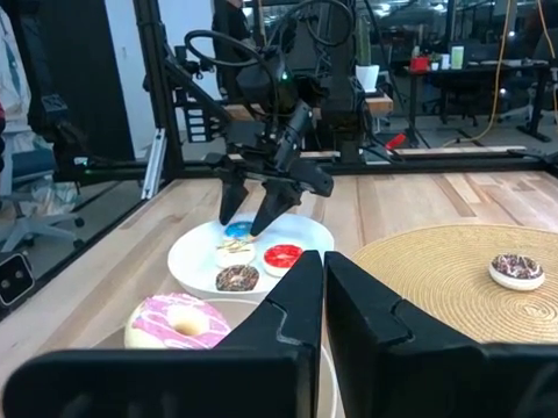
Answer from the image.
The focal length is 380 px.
> How far into the scene is the surface at (442,216), counting from the camera (inches)? Round it.
21 inches.
> How far off is the surface at (113,237) from the surface at (342,166) (inches)? Round it.
17 inches.
> I want to know how far the surface at (546,352) is from the surface at (5,260). I need it in inches. Round it.
19 inches.
